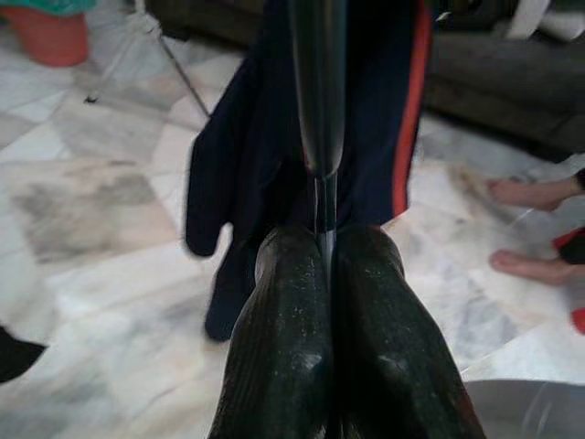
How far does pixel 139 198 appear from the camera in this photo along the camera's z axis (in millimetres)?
970

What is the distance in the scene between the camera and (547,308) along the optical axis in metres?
1.083

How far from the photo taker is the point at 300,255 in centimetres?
7.4

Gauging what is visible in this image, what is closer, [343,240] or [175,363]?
[343,240]

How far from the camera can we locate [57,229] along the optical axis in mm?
878

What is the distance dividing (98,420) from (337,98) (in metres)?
0.828

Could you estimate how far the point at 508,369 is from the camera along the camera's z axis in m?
0.938

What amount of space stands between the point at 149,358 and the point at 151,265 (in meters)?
0.213

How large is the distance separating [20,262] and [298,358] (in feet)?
3.252

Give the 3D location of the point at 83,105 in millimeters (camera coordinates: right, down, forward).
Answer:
(-647, -346, 1116)

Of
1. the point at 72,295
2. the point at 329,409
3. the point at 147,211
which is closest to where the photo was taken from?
the point at 329,409

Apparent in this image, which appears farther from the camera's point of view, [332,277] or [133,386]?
[133,386]

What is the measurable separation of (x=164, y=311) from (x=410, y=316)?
0.848m

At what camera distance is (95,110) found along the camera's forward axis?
111.3 cm

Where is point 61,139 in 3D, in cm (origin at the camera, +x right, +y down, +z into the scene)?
(-65.5, -22.3, 102.4)

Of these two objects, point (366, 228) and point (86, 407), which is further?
point (86, 407)

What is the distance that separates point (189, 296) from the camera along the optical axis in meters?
0.853

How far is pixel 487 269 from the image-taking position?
3.664 feet

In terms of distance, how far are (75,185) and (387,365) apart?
1077 millimetres

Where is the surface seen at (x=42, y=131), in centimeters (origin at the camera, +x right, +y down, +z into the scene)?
(-71.1, -24.7, 102.6)

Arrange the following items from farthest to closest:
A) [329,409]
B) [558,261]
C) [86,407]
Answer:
[558,261] → [86,407] → [329,409]

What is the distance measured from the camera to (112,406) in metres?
0.705
